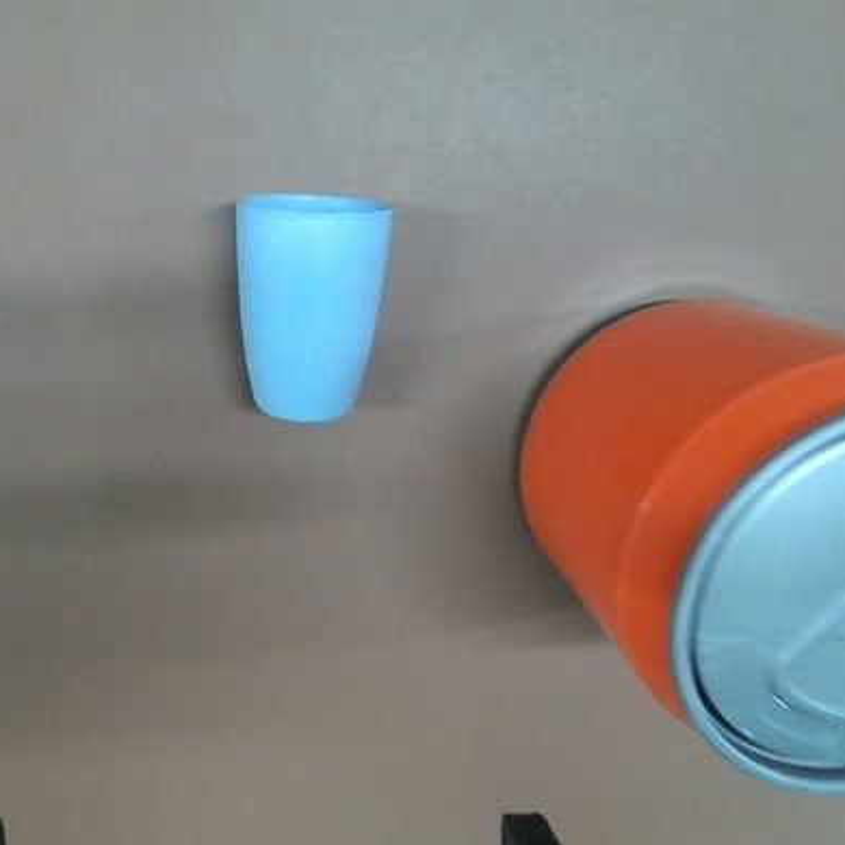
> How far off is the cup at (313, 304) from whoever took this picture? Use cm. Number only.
39.9
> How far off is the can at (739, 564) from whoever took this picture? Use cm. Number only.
30.3
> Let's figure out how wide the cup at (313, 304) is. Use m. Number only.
0.072
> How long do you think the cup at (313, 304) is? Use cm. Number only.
11.9
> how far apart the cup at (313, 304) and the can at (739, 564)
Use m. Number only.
0.218
